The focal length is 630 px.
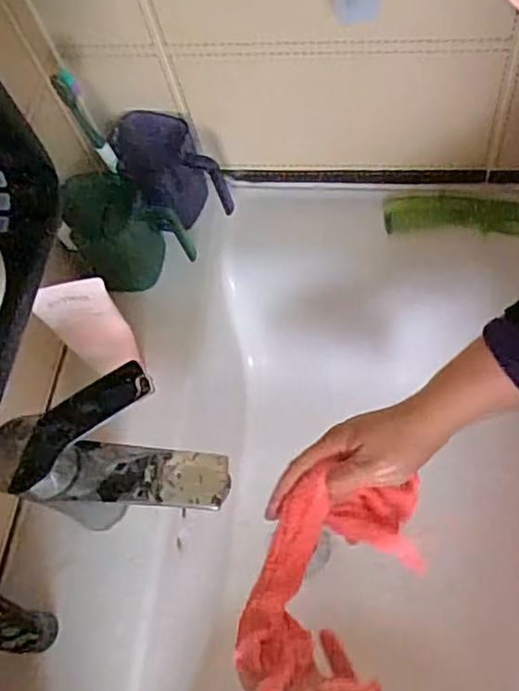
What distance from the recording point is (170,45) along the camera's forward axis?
0.551 metres

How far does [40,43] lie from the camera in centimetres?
55.2

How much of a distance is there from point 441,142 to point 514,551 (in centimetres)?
41.4

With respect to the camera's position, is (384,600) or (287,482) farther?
(384,600)

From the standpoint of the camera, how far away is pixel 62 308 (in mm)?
499

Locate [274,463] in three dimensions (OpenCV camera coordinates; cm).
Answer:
(2.0, 12.8, 69.0)

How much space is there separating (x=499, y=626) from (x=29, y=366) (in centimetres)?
50.0

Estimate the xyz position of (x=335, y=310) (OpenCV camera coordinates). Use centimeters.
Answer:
(8.5, -3.8, 66.6)

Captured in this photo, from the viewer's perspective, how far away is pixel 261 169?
0.677m

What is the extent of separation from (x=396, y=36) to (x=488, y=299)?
0.907ft

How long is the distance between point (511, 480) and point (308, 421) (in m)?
0.222

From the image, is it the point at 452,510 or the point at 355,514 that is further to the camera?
the point at 452,510

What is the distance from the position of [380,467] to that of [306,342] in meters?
0.242

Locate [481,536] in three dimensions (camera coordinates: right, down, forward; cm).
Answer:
(22.9, 19.5, 62.5)

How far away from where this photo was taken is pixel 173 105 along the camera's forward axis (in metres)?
0.609

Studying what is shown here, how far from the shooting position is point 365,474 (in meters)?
0.459

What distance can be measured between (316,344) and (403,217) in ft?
0.537

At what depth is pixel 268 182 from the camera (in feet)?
2.267

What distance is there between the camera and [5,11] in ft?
1.695

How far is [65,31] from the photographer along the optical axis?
554 mm

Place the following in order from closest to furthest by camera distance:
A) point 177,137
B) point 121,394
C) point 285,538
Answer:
1. point 121,394
2. point 285,538
3. point 177,137

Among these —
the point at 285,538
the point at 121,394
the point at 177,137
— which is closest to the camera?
the point at 121,394

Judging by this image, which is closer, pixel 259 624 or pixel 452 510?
pixel 259 624
